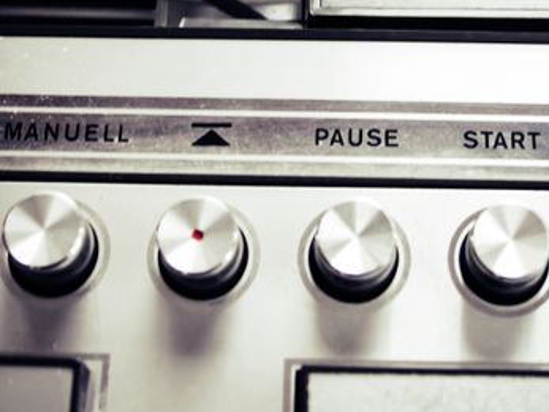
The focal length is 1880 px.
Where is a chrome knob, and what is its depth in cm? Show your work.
Position in the image: (507, 254)
Endpoints: (494, 303), (518, 206)
Size in pixels = √((518 − 494)² + (303 − 206)²) = 100 px
Physical size ≈ 1.6 cm
Depth = focal length × physical size / size in pixels = 1880 × 1.6 / 100 = 30.1 cm
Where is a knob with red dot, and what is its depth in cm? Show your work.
Position in the image: (201, 247)
Endpoints: (190, 200), (211, 297)
Size in pixels = √((211 − 190)² + (297 − 200)²) = 99 px
Physical size ≈ 1.6 cm
Depth = focal length × physical size / size in pixels = 1880 × 1.6 / 99 = 30.4 cm
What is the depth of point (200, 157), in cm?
32.7
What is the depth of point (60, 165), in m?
0.327
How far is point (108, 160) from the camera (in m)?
0.327
